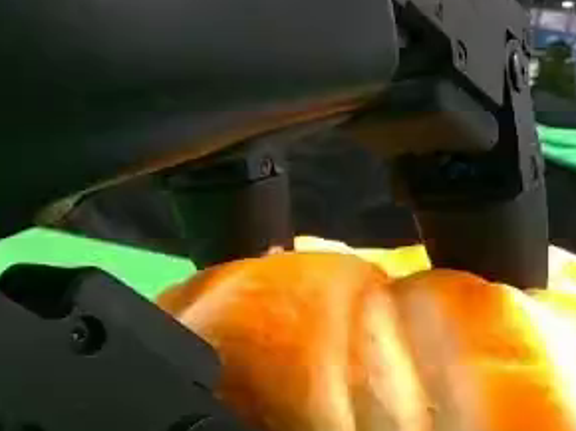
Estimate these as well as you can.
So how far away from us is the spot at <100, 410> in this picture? 90 mm
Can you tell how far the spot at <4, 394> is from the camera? 83 mm
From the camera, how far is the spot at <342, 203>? 953 mm
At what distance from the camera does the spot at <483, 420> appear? 117 mm
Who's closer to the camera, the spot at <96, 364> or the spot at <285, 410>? the spot at <96, 364>
